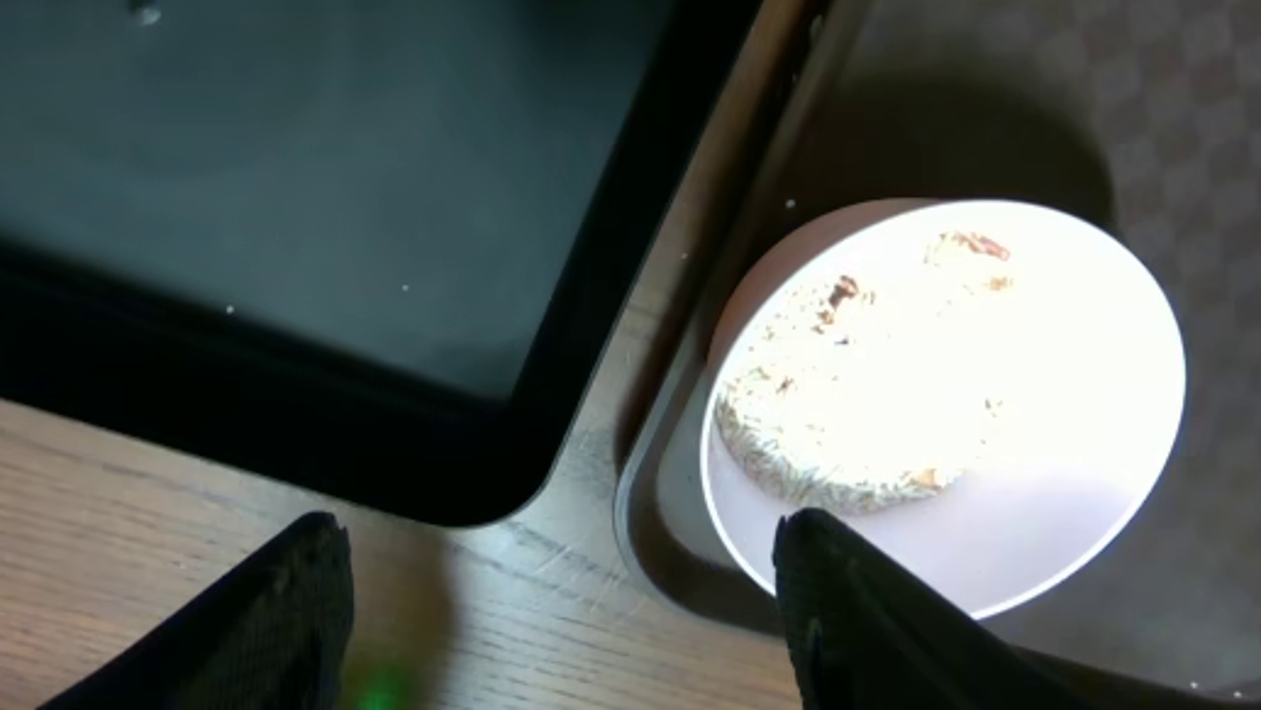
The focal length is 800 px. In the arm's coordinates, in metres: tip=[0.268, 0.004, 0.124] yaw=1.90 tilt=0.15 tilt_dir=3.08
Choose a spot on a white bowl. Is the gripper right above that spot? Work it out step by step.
White bowl: pixel (1003, 535)
Spot straight below the gripper: (526, 244)
Gap right in the picture ≈ 0.137 m
Gap up in the picture ≈ -0.078 m
Picture right, in the arm's axes = (cos(yaw), sin(yaw)) = (cos(1.90), sin(1.90)) = (-0.323, 0.946)
Picture up, in the arm's axes = (-sin(yaw), cos(yaw)) = (-0.946, -0.323)
Move = gap right × picture right + gap up × picture up = 0.137 × (-0.323, 0.946) + (-0.078) × (-0.946, -0.323) = (0.030, 0.155) m
New position = tip + move = (0.268, 0.004) + (0.030, 0.155) = (0.298, 0.159) m
Length of the move = √(0.030² + 0.155²) = 0.158 m
Lined up (within 0.02 m)? 0.158 ≥ 0.02, so no
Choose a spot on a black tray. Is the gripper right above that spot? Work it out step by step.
Black tray: pixel (250, 225)
Spot straight below the gripper: (526, 244)
Gap right in the picture ≈ -0.076 m
Gap up in the picture ≈ 0.006 m
Picture right, in the arm's axes = (cos(yaw), sin(yaw)) = (cos(1.90), sin(1.90)) = (-0.323, 0.946)
Picture up, in the arm's axes = (-sin(yaw), cos(yaw)) = (-0.946, -0.323)
Move = gap right × picture right + gap up × picture up = -0.076 × (-0.323, 0.946) + 0.006 × (-0.946, -0.323) = (0.019, -0.074) m
New position = tip + move = (0.268, 0.004) + (0.019, -0.074) = (0.287, -0.070) m
Length of the move = √(0.019² + (-0.074)²) = 0.076 m
Lined up (within 0.02 m)? 0.076 ≥ 0.02, so no
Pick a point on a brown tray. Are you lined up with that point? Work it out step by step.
Brown tray: pixel (1171, 625)
Spot straight below the gripper: (526, 244)
Gap right in the picture ≈ 0.232 m
Gap up in the picture ≈ -0.144 m
Picture right, in the arm's axes = (cos(yaw), sin(yaw)) = (cos(1.90), sin(1.90)) = (-0.323, 0.946)
Picture up, in the arm's axes = (-sin(yaw), cos(yaw)) = (-0.946, -0.323)
Move = gap right × picture right + gap up × picture up = 0.232 × (-0.323, 0.946) + (-0.144) × (-0.946, -0.323) = (0.061, 0.266) m
New position = tip + move = (0.268, 0.004) + (0.061, 0.266) = (0.329, 0.270) m
Length of the move = √(0.061² + 0.266²) = 0.273 m
Lined up (within 0.02 m)? 0.273 ≥ 0.02, so no
